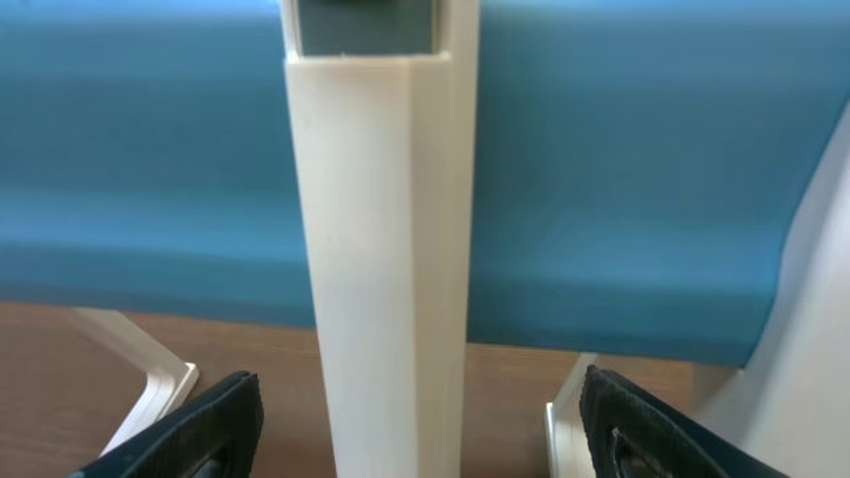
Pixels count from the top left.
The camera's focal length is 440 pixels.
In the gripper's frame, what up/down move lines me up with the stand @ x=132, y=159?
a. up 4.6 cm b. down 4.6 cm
a.
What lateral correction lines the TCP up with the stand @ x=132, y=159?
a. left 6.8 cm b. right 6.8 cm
a.
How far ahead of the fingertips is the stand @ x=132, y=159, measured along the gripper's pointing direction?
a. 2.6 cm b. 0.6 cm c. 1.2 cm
a.
